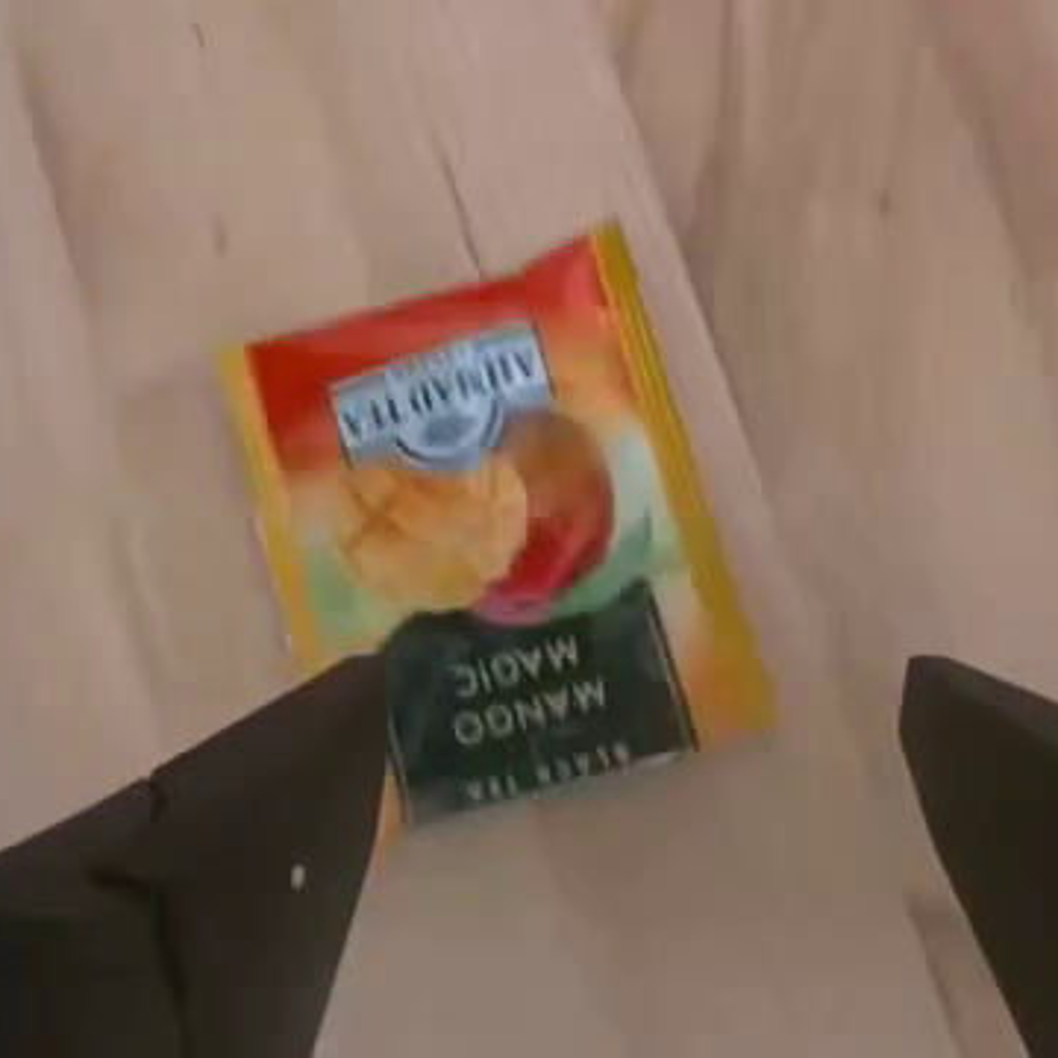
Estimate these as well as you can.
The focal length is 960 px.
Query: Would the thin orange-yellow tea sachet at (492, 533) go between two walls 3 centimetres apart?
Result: no
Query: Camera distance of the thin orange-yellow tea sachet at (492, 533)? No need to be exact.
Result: about 14 centimetres
